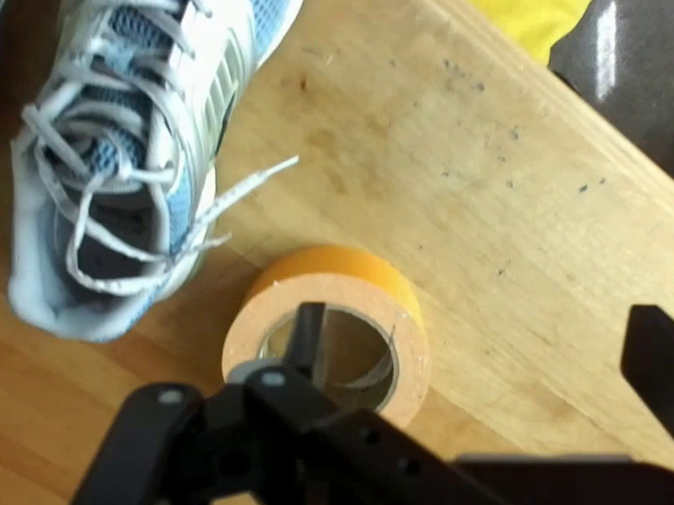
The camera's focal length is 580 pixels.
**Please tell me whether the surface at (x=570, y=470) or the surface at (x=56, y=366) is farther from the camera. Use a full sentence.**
As for the surface at (x=570, y=470) and the surface at (x=56, y=366), the farther away is the surface at (x=56, y=366).

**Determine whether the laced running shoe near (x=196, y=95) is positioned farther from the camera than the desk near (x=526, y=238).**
no

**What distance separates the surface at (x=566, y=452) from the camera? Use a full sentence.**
From the viewpoint of this photo, the surface at (x=566, y=452) is 40.1 cm away.

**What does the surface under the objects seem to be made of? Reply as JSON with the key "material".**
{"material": "wood"}

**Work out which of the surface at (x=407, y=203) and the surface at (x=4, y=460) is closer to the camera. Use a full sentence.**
Depth-wise, of the surface at (x=407, y=203) and the surface at (x=4, y=460), the nearer is the surface at (x=407, y=203).

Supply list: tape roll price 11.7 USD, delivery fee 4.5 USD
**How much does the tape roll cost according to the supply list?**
The tape roll costs 11.7 USD.

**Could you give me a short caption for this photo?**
Sneaker and tape roll on a wooden surface

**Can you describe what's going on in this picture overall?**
A white and light blue lace-up sneaker and a roll of orange-yellow tape rest on a worn, light brown wooden surface. Black gripper parts reach in from the bottom and right edges, and something bright yellow shows at the top above a dark floor.

